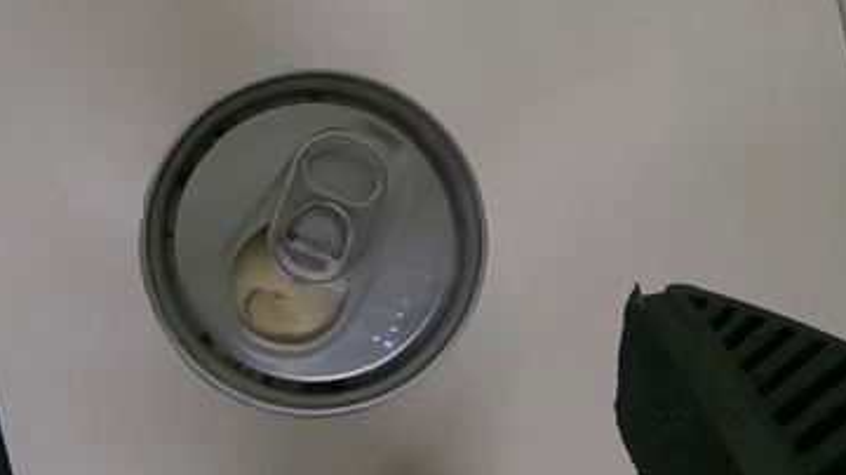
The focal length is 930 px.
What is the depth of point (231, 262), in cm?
14.6
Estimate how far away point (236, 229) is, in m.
0.146
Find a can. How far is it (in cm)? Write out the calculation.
Pixel: (313, 233)
Opposite edges: (191, 365), (435, 121)
Size in pixels = sqrt((435 - 191)^2 + (365 - 121)^2) = 345 px
Physical size: about 5.4 cm
Distance = focal length * physical size / size in pixels = 930 * 5.4 / 345 = 14.6 cm
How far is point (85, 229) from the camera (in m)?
0.290
